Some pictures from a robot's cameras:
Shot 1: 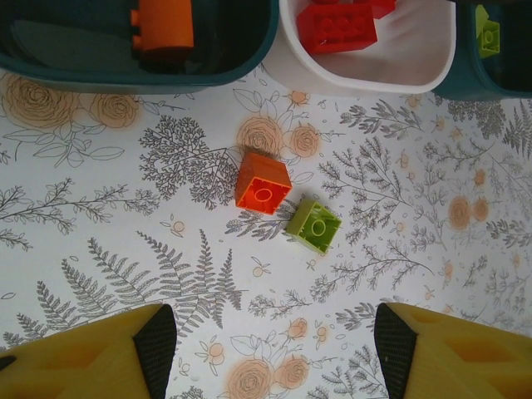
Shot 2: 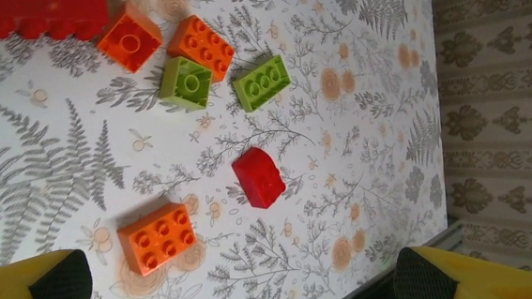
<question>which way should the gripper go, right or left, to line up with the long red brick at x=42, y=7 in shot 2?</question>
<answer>left</answer>
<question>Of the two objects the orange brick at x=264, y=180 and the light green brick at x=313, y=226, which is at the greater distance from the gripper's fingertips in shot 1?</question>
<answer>light green brick</answer>
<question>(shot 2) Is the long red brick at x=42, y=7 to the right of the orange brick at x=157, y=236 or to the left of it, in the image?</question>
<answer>left</answer>
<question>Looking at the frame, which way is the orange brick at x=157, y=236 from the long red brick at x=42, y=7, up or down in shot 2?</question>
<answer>down</answer>
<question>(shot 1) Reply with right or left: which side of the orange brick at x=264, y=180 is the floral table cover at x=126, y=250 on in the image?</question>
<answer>left</answer>
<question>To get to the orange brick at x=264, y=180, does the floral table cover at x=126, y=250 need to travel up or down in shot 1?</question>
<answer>up</answer>
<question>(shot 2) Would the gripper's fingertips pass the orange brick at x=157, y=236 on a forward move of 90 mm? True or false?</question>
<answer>false</answer>
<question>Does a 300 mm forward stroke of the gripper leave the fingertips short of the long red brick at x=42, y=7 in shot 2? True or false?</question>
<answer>false</answer>
